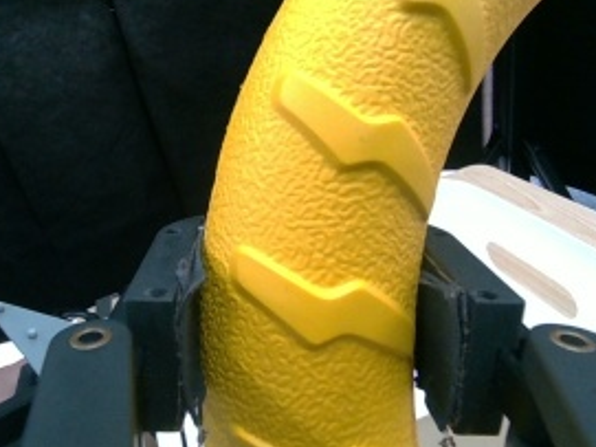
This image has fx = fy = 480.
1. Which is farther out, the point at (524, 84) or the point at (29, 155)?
The point at (524, 84).
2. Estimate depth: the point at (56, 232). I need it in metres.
Around 1.25 metres.
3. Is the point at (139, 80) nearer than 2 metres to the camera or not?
Yep.
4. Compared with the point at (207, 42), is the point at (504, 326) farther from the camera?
Nope.
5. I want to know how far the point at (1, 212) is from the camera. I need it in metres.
Around 1.18 metres.
